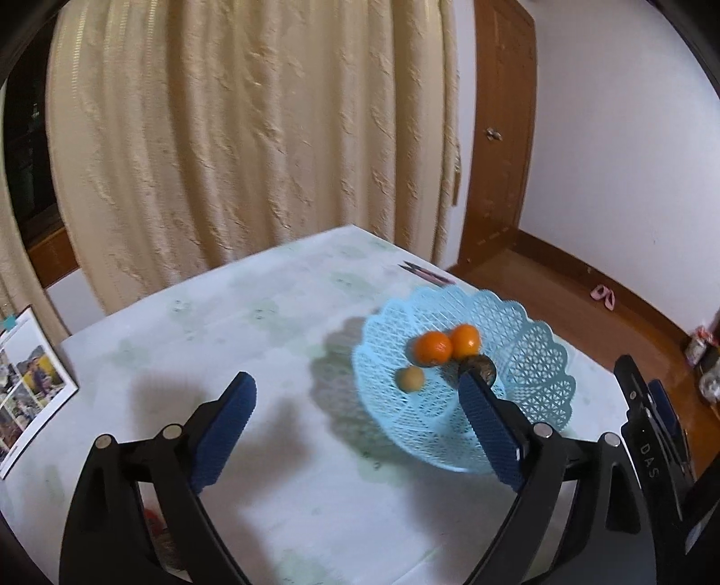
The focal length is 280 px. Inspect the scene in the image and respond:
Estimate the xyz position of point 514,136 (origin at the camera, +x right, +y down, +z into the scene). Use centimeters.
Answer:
(109.7, -112.0, 146.3)

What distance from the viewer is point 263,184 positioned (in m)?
0.601

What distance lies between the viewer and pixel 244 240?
0.697m

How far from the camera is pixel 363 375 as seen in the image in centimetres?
22.7

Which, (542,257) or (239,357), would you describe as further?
(542,257)

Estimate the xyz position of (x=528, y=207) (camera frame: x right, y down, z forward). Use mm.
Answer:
(1501, -779, 2002)

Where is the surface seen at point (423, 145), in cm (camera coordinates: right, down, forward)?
(21.7, -49.5, 79.4)

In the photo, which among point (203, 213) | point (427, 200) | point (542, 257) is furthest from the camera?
point (542, 257)

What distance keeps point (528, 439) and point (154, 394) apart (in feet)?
1.155

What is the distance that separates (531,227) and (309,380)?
2495 millimetres

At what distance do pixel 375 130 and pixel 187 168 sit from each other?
52.9cm

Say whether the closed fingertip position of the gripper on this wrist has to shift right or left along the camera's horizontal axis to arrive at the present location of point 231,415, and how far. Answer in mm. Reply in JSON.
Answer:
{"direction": "left", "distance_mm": 44}

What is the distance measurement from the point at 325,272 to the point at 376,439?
28.6 centimetres

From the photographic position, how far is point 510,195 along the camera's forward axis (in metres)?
1.780

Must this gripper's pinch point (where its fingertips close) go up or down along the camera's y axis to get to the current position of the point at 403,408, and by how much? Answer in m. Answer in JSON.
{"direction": "down", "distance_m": 0.069}

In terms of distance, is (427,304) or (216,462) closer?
(216,462)

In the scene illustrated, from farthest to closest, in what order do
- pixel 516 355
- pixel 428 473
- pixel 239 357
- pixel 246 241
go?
pixel 246 241 > pixel 239 357 > pixel 516 355 > pixel 428 473

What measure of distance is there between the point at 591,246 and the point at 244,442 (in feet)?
8.342

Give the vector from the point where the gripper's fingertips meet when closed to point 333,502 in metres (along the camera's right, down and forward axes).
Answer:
(-0.019, 0.131, 0.046)

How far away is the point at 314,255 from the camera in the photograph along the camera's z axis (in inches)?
19.29

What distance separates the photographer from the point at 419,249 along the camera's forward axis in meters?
1.023

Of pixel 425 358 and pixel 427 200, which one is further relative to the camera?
pixel 427 200

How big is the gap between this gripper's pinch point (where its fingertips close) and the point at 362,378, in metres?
0.096

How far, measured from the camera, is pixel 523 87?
127.6cm

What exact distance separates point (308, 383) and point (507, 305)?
241mm

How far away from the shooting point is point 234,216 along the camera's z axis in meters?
0.671

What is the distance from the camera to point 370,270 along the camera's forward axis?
0.451 meters
